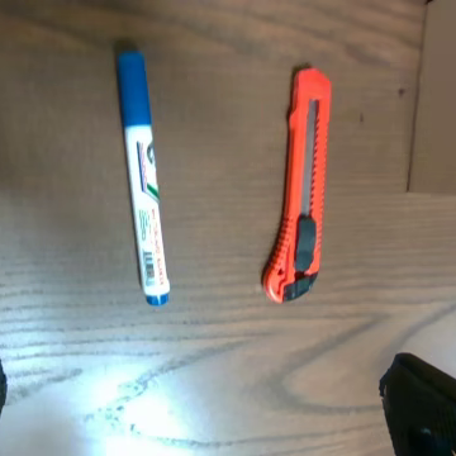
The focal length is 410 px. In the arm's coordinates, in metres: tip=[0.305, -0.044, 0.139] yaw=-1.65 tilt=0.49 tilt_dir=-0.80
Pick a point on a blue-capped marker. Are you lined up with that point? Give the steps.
Blue-capped marker: pixel (134, 107)
Spot straight below the gripper: (102, 263)
Offset right in the picture ~ 0.015 m
Offset up in the picture ~ 0.086 m
Picture right, in the arm's axes = (cos(yaw), sin(yaw)) = (cos(-1.65), sin(-1.65)) = (-0.079, -0.997)
Picture up, in the arm's axes = (-sin(yaw), cos(yaw)) = (0.997, -0.079)
Move = offset right * picture right + offset up * picture up = 0.015 * (-0.079, -0.997) + 0.086 * (0.997, -0.079) = (0.085, -0.022) m
Goal = tip + move = (0.305, -0.044) + (0.085, -0.022) = (0.390, -0.066) m
Length of the move = sqrt(0.085**2 + (-0.022)**2) = 0.088 m
Lined up (within 0.02 m)? 0.088 >= 0.02, so no
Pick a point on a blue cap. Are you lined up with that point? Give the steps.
Blue cap: pixel (132, 81)
Spot straight below the gripper: (102, 263)
Offset right in the picture ~ 0.014 m
Offset up in the picture ~ 0.099 m
Picture right, in the arm's axes = (cos(yaw), sin(yaw)) = (cos(-1.65), sin(-1.65)) = (-0.079, -0.997)
Picture up, in the arm's axes = (-sin(yaw), cos(yaw)) = (0.997, -0.079)
Move = offset right * picture right + offset up * picture up = 0.014 * (-0.079, -0.997) + 0.099 * (0.997, -0.079) = (0.098, -0.022) m
Goal = tip + move = (0.305, -0.044) + (0.098, -0.022) = (0.403, -0.066) m
Length of the move = sqrt(0.098**2 + (-0.022)**2) = 0.100 m
Lined up (within 0.02 m)? 0.100 >= 0.02, so no
